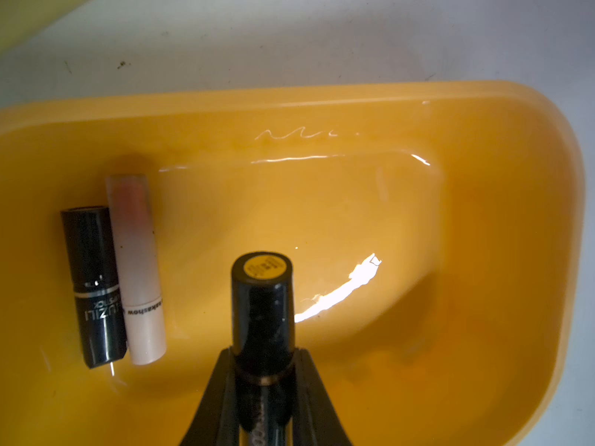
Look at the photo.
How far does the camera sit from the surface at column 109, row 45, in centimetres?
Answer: approximately 11.0 centimetres
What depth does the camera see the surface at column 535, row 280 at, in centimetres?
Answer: approximately 12.8 centimetres
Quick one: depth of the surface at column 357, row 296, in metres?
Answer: approximately 0.170 metres
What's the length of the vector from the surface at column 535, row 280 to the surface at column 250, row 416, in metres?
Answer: approximately 0.139 metres
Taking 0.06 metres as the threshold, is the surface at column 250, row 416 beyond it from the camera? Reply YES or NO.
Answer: YES
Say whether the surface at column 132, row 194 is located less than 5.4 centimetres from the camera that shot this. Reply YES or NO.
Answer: NO
